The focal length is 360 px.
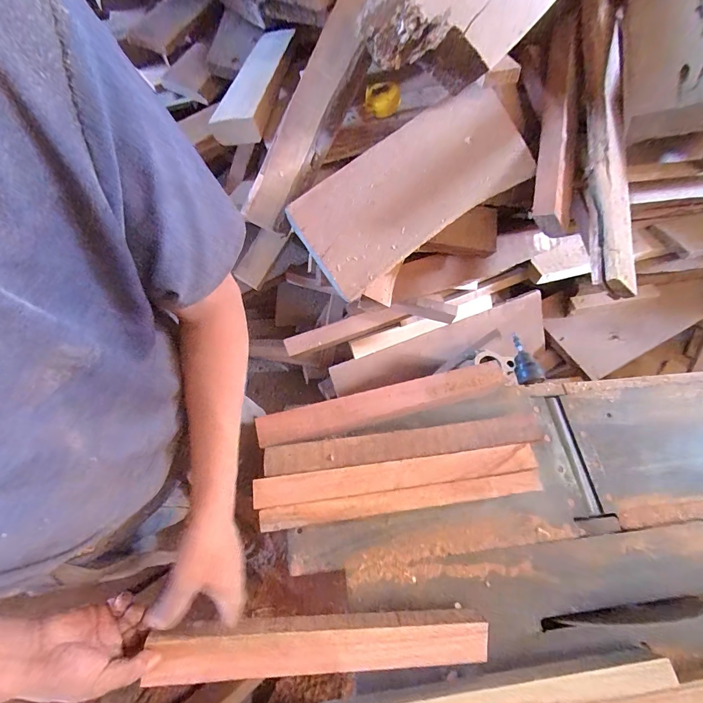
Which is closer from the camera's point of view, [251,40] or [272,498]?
[272,498]

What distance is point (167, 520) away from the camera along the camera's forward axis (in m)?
0.494

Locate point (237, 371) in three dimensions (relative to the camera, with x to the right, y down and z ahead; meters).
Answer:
(-0.125, 0.022, 0.392)

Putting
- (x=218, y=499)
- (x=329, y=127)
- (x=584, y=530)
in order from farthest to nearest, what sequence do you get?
(x=329, y=127), (x=584, y=530), (x=218, y=499)

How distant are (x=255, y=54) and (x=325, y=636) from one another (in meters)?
1.375

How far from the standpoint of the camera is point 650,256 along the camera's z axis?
117.8 cm

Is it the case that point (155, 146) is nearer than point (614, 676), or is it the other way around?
point (155, 146)

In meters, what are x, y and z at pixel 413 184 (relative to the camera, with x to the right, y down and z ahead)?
(0.121, -0.330, 0.705)

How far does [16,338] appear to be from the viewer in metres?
0.190

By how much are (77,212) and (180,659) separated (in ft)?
1.584

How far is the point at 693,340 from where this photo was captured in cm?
137.9

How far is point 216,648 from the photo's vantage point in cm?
42.3

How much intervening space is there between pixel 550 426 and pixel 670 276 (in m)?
1.137

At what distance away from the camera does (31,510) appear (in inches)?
9.73

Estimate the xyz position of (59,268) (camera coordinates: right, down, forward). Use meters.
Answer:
(-0.165, -0.047, 0.203)

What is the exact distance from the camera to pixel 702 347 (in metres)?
1.376

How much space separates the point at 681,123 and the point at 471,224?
1.255 feet

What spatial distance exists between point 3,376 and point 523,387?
2.410 feet

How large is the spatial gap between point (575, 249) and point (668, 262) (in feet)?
1.222

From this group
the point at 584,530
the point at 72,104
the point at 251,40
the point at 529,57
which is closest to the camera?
the point at 72,104

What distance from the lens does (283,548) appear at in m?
1.171

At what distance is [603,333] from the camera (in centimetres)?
122.6

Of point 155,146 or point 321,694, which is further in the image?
point 321,694
